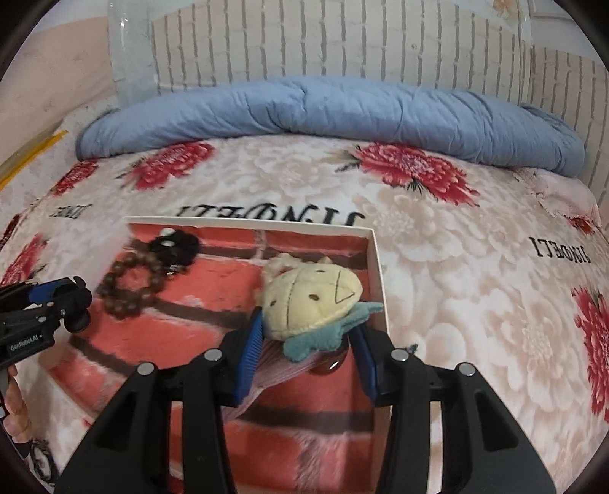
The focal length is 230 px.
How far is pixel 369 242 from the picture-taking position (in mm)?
234

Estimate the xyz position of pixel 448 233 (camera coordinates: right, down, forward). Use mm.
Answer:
(191, -21, 270)

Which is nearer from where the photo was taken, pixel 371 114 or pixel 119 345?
pixel 119 345

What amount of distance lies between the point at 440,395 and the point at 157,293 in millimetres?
249

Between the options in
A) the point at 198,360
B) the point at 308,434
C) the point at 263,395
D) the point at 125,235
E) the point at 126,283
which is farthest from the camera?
the point at 125,235

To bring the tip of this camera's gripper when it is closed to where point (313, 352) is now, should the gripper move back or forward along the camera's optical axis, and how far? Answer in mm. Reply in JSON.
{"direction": "back", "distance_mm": 35}

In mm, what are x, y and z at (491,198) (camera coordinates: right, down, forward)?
(373, -101, 354)

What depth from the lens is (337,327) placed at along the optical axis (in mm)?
96

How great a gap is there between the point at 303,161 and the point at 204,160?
0.228 m

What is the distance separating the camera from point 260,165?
42.5 centimetres

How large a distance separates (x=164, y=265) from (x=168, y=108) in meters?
0.639

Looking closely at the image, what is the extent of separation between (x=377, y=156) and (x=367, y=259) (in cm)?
31.4

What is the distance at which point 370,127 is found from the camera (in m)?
0.498

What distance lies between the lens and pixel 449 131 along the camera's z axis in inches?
17.74

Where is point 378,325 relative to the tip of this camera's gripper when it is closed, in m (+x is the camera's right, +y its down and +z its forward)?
(0.056, 0.023, 0.042)

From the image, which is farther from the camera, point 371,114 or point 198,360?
point 371,114

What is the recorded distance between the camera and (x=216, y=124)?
538 mm

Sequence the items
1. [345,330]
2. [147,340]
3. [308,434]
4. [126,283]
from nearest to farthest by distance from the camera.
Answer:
[345,330] < [308,434] < [147,340] < [126,283]

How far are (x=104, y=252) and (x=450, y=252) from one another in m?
0.436

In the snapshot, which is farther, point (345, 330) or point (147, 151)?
point (147, 151)

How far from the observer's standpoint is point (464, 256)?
24.0 cm

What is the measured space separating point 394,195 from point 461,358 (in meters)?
0.252

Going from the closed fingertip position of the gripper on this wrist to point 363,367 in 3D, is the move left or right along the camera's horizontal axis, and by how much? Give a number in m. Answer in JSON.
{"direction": "right", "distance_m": 0.021}

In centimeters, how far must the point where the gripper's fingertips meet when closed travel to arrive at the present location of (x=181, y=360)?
12.5

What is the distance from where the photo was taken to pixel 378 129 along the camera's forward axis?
495mm

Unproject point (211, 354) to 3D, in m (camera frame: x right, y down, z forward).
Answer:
(-0.033, 0.037, 0.072)

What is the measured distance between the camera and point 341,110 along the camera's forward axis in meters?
0.492
